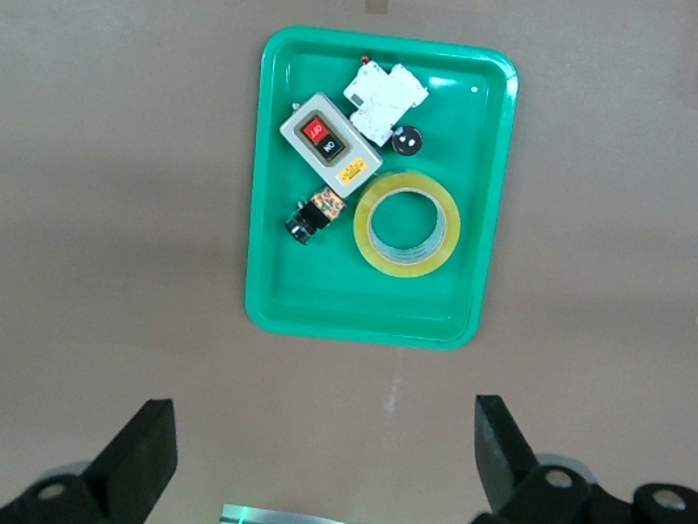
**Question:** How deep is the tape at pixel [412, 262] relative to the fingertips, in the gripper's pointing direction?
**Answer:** ~37.5 cm

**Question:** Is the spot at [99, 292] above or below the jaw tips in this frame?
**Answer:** above

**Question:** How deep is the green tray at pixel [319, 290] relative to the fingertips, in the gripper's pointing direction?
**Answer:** ~42.6 cm

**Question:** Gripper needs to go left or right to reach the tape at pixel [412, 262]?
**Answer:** right

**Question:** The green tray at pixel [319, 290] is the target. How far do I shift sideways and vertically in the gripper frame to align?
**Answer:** 3.7 cm to the left / 6.5 cm down

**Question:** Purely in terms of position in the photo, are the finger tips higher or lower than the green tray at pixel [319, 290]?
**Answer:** lower

